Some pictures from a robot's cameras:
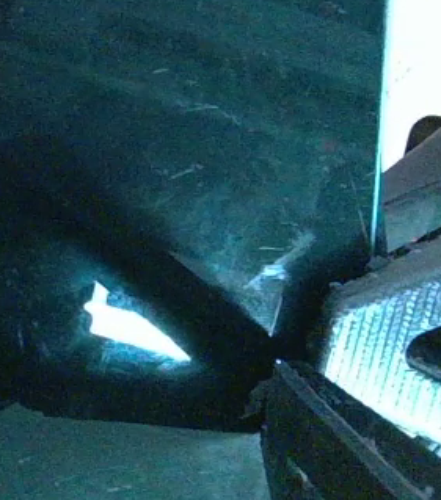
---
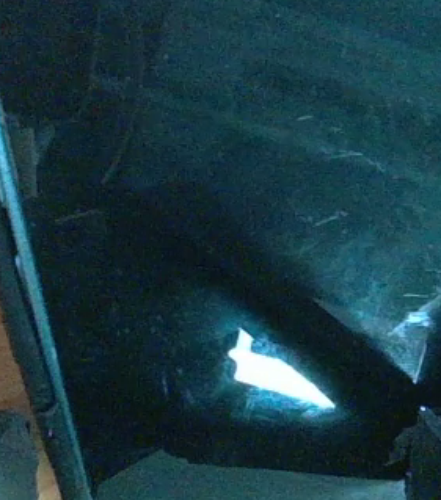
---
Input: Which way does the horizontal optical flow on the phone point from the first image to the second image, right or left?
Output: right
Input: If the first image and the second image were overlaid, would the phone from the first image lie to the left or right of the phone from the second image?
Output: left
